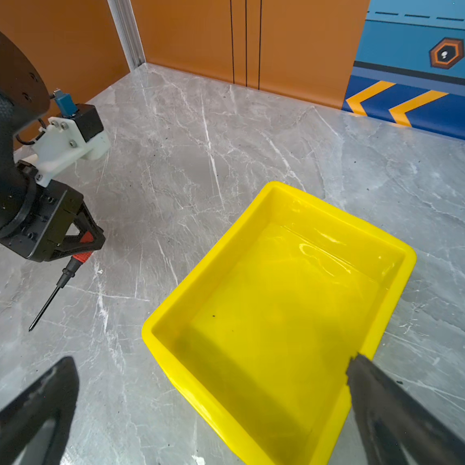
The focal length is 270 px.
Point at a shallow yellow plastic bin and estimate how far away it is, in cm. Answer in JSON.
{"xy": [287, 298], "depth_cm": 34.0}
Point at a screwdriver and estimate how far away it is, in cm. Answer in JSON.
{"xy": [79, 258], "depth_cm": 31.6}
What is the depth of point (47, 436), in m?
0.08
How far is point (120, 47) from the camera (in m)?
0.81
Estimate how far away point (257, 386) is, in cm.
28.7
